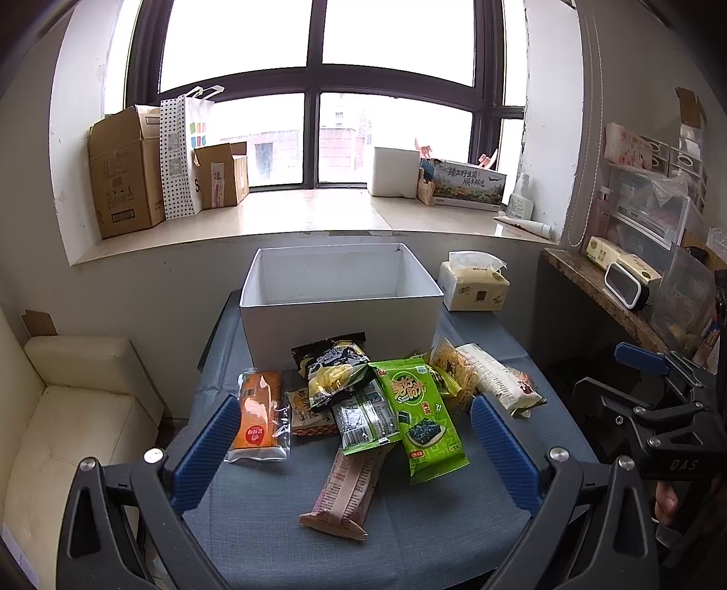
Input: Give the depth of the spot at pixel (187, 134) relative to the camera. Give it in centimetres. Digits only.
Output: 57.5
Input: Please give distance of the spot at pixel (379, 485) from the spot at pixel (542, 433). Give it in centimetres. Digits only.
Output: 25.2
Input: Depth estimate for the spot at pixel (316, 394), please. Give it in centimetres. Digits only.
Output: 31.6
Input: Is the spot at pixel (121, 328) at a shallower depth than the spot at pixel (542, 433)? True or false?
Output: False
